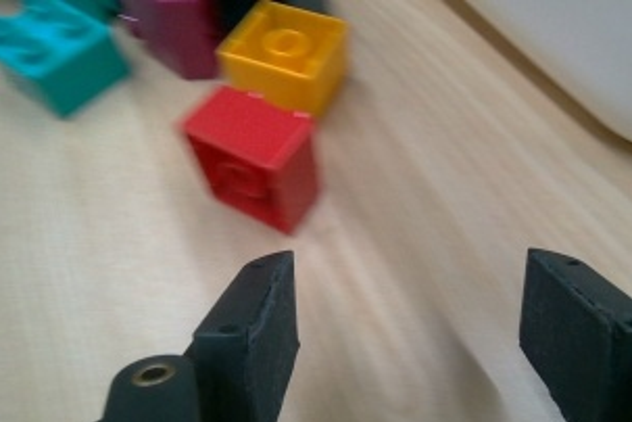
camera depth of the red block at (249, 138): 12.1 cm.
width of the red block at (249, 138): 4.1 cm.
